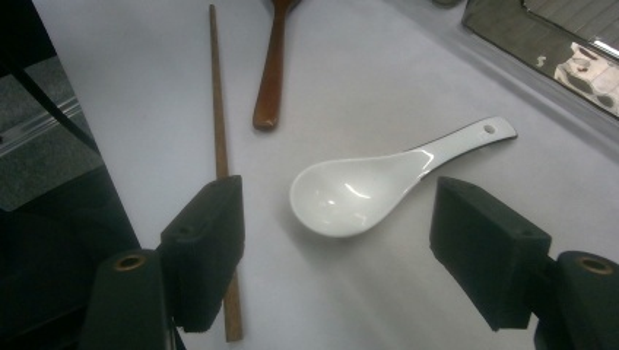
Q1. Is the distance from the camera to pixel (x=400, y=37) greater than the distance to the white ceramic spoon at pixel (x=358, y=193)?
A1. Yes

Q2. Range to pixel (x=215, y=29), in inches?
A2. Somewhere near 9.8 in.

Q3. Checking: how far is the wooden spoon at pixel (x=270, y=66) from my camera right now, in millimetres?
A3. The camera is 217 mm from the wooden spoon at pixel (x=270, y=66).

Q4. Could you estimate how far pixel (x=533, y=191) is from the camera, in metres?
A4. Maybe 0.166 m.

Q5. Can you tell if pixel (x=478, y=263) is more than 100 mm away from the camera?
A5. No

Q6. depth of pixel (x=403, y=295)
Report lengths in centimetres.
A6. Roughly 15.0 cm.

